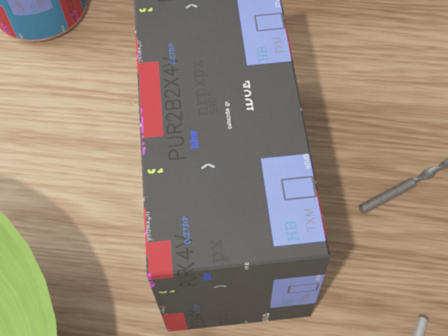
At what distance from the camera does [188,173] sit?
237 mm

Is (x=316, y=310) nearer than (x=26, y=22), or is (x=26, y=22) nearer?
(x=316, y=310)

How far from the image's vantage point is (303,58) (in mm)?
352

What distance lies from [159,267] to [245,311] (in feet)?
0.20

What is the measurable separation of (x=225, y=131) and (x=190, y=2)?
6.6 centimetres

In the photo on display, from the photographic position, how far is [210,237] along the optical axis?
22.5cm

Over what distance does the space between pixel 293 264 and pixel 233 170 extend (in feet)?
0.13

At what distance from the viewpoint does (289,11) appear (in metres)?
0.37

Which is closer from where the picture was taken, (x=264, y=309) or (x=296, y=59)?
(x=264, y=309)

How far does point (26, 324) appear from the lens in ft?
0.84

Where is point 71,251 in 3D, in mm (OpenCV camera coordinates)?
(-70, 39, 302)

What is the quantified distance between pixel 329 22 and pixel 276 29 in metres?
0.10

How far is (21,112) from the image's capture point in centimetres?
34.0

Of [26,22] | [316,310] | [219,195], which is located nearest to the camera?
[219,195]

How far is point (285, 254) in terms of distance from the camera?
0.22m

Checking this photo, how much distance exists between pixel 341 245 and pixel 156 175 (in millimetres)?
106

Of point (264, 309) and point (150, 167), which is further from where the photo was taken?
point (264, 309)

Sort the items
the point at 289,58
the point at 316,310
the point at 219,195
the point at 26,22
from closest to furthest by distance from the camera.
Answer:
1. the point at 219,195
2. the point at 289,58
3. the point at 316,310
4. the point at 26,22

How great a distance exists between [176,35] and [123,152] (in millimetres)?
81

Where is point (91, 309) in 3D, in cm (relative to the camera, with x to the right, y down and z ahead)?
(-5.8, 6.2, 28.9)

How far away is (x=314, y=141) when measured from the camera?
327 mm

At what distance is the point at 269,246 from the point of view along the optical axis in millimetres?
223

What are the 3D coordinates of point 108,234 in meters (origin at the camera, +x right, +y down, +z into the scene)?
(-0.054, 0.031, 0.306)
